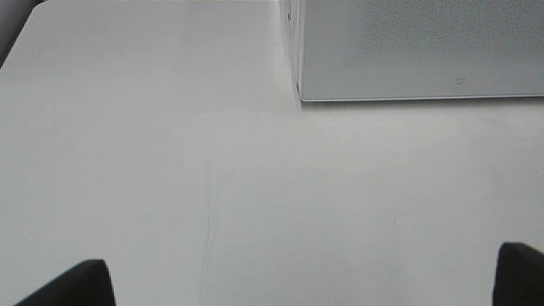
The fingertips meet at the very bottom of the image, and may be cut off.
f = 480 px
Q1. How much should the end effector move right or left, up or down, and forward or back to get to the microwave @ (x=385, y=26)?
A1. Right: 0.080 m, up: 0.036 m and forward: 0.374 m.

